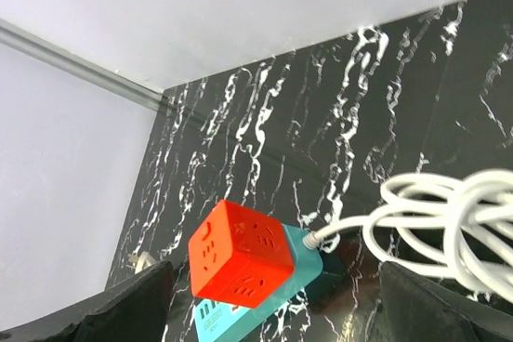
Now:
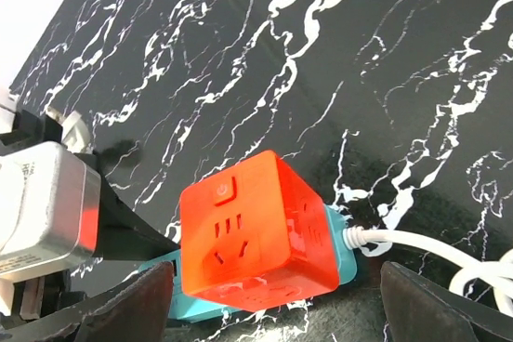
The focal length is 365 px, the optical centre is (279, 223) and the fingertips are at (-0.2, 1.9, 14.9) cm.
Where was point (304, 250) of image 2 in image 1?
[247, 245]
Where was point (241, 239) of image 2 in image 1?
[213, 253]
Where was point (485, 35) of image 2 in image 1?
[347, 89]
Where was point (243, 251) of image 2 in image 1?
[215, 259]
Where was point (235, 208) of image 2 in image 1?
[210, 238]
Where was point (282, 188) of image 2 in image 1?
[229, 215]
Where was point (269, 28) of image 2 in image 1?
[239, 148]
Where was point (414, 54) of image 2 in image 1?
[315, 119]
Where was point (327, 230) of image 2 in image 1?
[283, 239]
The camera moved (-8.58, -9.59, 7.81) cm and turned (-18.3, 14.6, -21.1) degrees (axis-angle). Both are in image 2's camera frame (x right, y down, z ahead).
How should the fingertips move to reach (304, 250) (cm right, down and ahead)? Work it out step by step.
Match in image 1: (247, 245)
Lens distortion: small
Without the rotation = (247, 245) rotated by (18.3, -14.6, 21.1) degrees = (163, 93)
Parallax in y = 93 - 250 = -157 px
Pixels from centre = 93 - 223 = -130 px
Depth = (focal length * move down - pixels from centre * move ahead) / parallax = (365 * (-9.59) - (-130) * 7.81) / (-157) = (-3500.35 - (-1015.3)) / (-157) = -2485.05 / (-157) = 15.8 cm
Right of the camera = (x - centre x) * depth / focal length = (304 - 279) * 15.8 / 365 = 1.1 cm
Down from the camera = (y - centre y) * depth / focal length = (250 - 223) * 15.8 / 365 = 1.2 cm
From the fingertips = (right, down, depth) - fingertips = (1.1, 1.2, 15.8) - (-0.2, 1.9, 14.9) = (1.3, -0.7, 0.9) cm
Between the fingers? maybe
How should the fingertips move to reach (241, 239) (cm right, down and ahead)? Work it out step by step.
Match in image 1: (213, 253)
Lens distortion: small
Without the rotation = (213, 253) rotated by (18.3, -14.6, 21.1) degrees = (122, 86)
Parallax in y = 86 - 239 = -153 px
Pixels from centre = 86 - 223 = -137 px
Depth = (focal length * move down - pixels from centre * move ahead) / parallax = (365 * (-9.59) - (-137) * 7.81) / (-153) = (-3500.35 - (-1069.97)) / (-153) = -2430.38 / (-153) = 15.9 cm
Right of the camera = (x - centre x) * depth / focal length = (241 - 279) * 15.9 / 365 = -1.7 cm
Down from the camera = (y - centre y) * depth / focal length = (239 - 223) * 15.9 / 365 = 0.7 cm
From the fingertips = (right, down, depth) - fingertips = (-1.7, 0.7, 15.9) - (-0.2, 1.9, 14.9) = (-1.5, -1.2, 1.0) cm
Between the fingers? no
